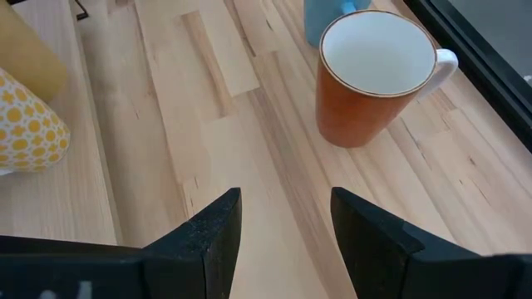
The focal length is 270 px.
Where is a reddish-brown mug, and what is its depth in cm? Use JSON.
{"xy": [383, 67], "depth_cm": 21.9}
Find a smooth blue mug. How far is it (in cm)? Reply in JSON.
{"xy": [317, 23], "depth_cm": 34.2}
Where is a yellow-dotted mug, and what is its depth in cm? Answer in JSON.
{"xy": [34, 131], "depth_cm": 24.3}
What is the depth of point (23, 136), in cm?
23.5
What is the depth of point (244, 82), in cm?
36.4
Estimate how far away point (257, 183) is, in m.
0.31
